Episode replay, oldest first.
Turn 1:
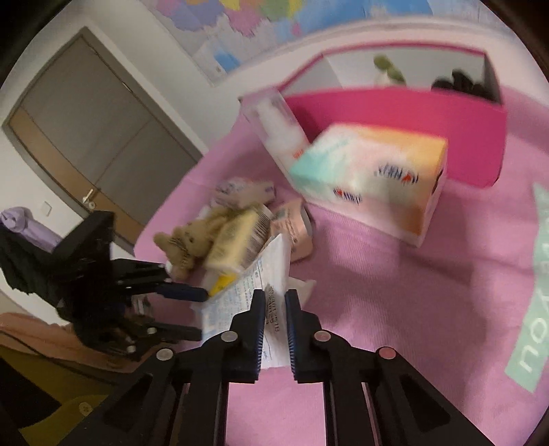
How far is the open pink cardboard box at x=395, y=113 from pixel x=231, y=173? approximately 29.3 cm
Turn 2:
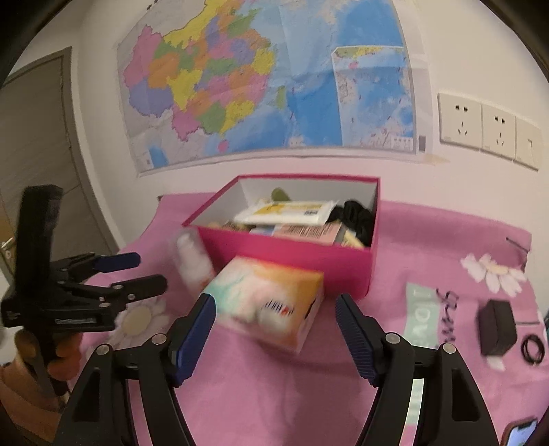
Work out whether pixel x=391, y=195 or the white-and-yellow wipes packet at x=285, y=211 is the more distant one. pixel x=391, y=195
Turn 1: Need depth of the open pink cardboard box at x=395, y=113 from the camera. approximately 13.7 cm
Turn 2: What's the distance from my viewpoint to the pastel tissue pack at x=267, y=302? approximately 20.9 cm
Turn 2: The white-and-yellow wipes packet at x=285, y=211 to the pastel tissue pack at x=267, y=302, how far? approximately 12.1 cm
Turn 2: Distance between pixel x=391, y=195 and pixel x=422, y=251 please approximately 11.4 cm
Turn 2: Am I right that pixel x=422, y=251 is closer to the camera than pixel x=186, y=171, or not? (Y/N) Y
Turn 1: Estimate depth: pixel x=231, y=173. approximately 36.5 cm
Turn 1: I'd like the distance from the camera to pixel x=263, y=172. approximately 31.1 cm
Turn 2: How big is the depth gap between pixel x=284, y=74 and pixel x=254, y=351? approximately 7.6 cm
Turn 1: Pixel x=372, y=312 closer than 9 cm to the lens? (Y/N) N
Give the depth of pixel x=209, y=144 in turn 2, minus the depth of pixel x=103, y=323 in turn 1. 32.1 cm
